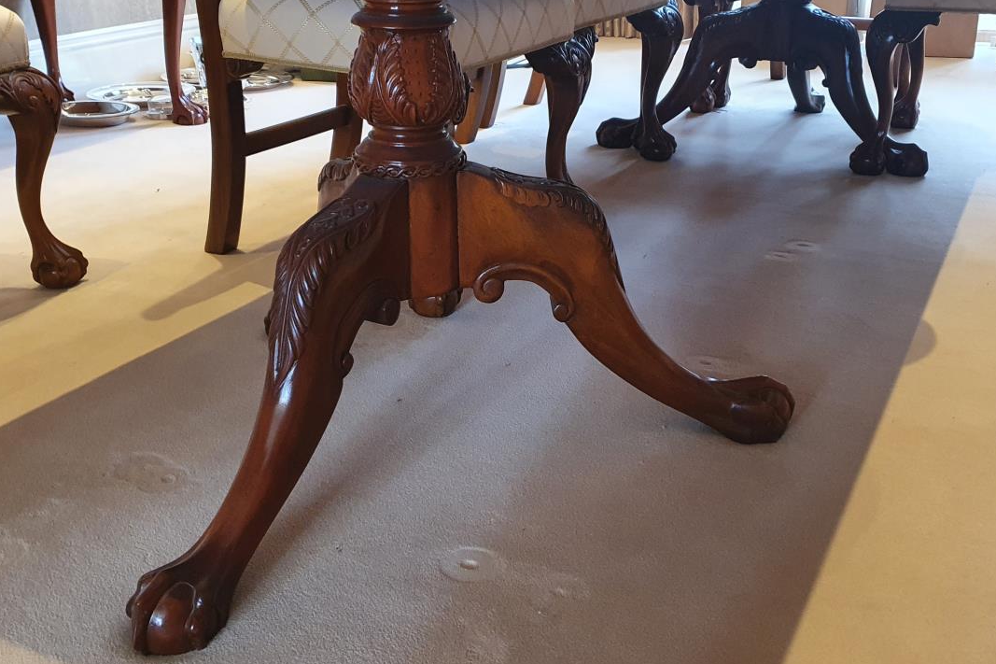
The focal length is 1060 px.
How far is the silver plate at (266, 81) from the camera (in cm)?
322.7
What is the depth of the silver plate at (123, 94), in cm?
309.6
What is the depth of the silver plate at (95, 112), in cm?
285.0
